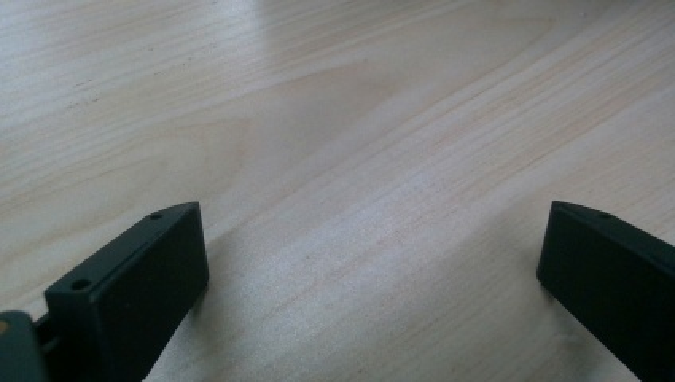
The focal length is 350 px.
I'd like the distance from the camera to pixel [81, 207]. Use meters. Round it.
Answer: 0.12 m.
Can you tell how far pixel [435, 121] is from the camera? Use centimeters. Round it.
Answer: 14 cm.
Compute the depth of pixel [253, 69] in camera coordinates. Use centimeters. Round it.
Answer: 16 cm.
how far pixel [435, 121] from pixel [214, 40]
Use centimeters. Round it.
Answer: 11 cm.
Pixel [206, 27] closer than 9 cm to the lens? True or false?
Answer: False.
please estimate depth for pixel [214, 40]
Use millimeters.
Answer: 164 mm.
